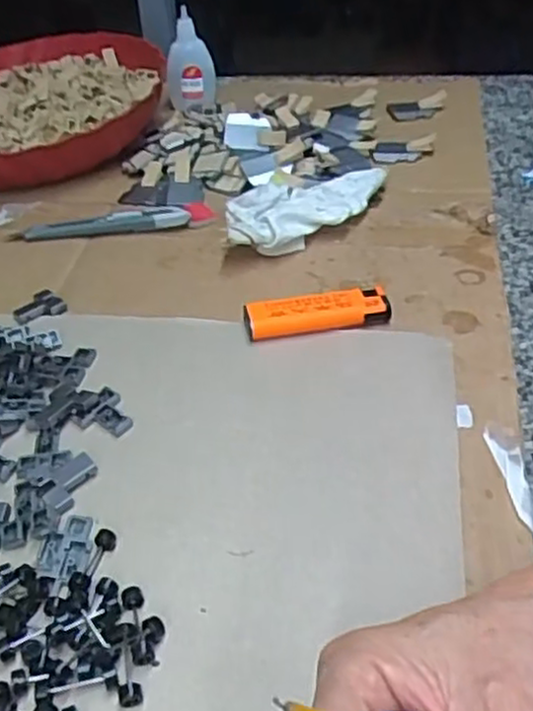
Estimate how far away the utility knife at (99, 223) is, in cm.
53.9
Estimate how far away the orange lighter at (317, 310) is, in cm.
42.4
